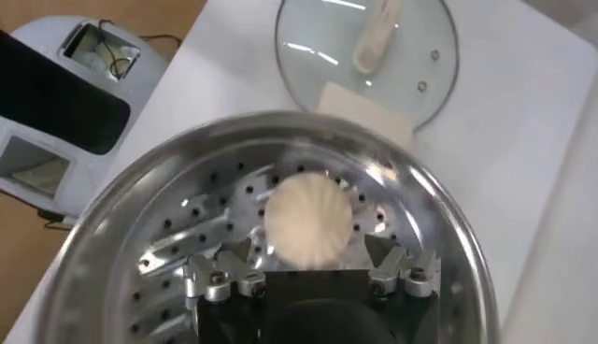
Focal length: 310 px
In camera coordinates, the surface at (398,260) has a depth of 170 mm.
From the viewpoint of this photo, the surface at (156,229) is 255 mm away.
The distance from the camera to the surface at (240,140) is 252 mm.
The picture puts the surface at (72,135) at a depth of 811 mm.
